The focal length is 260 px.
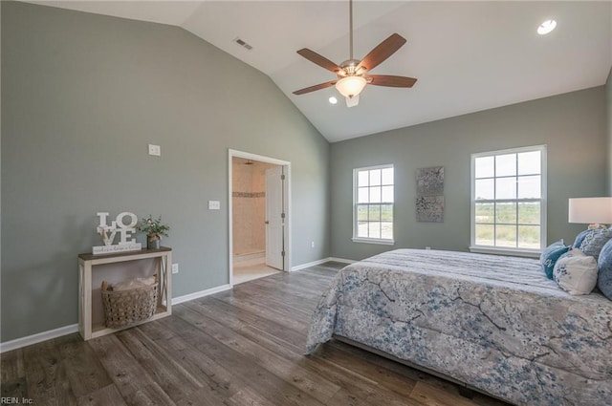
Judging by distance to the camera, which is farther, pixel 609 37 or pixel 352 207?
pixel 352 207

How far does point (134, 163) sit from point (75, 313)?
1643 millimetres

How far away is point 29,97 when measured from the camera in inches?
91.6

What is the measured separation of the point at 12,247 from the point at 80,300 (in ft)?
2.37

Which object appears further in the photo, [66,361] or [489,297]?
[66,361]

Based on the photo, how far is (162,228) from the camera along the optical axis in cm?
299

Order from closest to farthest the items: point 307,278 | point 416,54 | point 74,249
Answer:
point 74,249
point 416,54
point 307,278

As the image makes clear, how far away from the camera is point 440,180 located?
440 centimetres

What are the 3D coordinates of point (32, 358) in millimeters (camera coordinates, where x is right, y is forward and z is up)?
(-2219, 2080, -1267)

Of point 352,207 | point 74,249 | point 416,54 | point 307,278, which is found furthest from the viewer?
point 352,207

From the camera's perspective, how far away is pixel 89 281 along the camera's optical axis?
7.79 feet

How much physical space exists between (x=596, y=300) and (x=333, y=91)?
4.05m

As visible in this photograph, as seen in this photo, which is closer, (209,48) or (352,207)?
(209,48)

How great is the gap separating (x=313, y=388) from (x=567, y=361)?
4.76 feet

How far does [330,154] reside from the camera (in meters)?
5.95

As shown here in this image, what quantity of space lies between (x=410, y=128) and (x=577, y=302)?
12.8 ft

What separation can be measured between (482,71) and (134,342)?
16.8 feet

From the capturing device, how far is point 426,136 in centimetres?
458

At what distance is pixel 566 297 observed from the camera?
146 centimetres

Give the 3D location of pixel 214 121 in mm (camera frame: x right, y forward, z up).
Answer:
(-1329, 3723, 1183)

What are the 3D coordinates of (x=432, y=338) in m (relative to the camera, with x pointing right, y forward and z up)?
(0.86, 1.75, -0.93)

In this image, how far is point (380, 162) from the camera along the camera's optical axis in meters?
5.15

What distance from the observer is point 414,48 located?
11.0 feet
